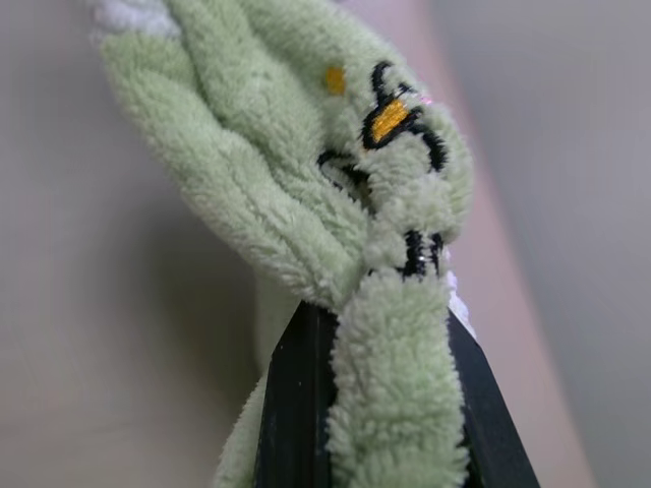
How far is the cloth near [294, 193] from the spot at pixel [355, 231] (cm)?
Answer:
1.4
Which of these two is further from the camera: the spot at pixel [413, 363], the spot at pixel [278, 71]?
Answer:
spot at pixel [278, 71]
Where along the depth axis is the cloth near [294, 193], counting from the camera (cm)?
Answer:
7.7
